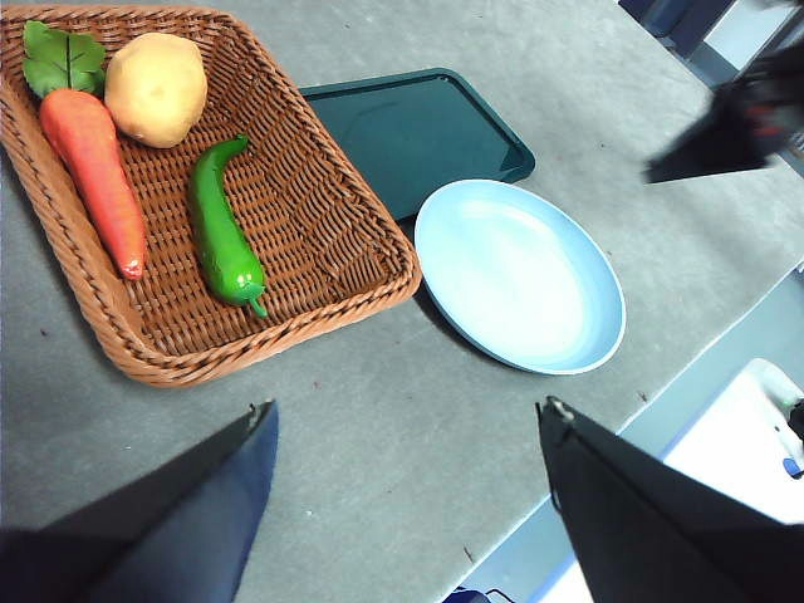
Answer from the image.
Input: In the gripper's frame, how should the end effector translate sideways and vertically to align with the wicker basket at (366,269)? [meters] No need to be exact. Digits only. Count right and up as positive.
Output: (-0.03, -0.05)
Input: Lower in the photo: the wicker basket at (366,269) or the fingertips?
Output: the fingertips
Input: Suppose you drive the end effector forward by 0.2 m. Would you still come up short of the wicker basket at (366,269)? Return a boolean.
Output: true
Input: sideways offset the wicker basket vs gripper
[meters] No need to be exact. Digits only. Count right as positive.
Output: -0.03
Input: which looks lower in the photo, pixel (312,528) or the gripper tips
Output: pixel (312,528)
